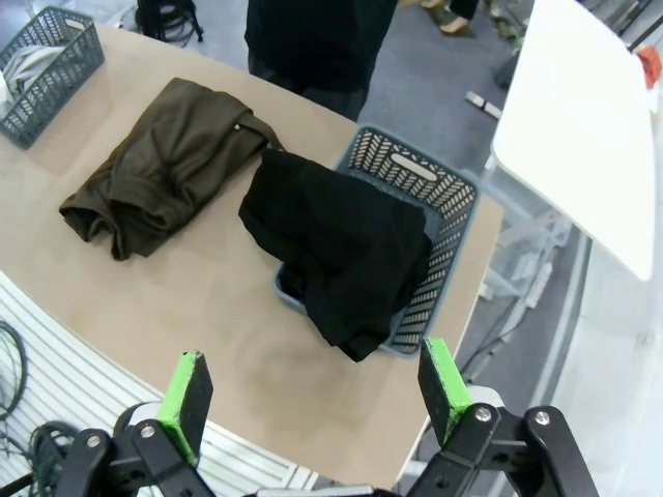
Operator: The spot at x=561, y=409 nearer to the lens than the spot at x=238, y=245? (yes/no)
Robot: No.
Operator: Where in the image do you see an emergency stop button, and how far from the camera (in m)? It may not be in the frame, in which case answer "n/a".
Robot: n/a
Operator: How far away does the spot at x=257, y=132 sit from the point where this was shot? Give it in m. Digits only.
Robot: 0.599
